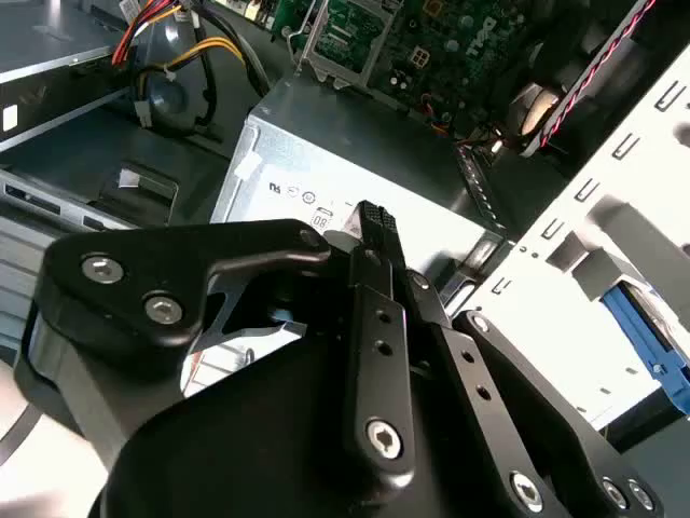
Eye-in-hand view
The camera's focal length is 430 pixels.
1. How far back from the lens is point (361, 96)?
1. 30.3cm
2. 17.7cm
1.
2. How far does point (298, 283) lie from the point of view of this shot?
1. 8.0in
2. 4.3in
2.
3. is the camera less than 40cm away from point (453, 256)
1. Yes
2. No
1.
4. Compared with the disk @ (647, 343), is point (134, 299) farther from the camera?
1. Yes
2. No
2.
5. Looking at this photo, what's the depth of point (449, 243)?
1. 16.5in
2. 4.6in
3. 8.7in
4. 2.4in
3.
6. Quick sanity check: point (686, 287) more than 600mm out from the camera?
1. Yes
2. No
2.
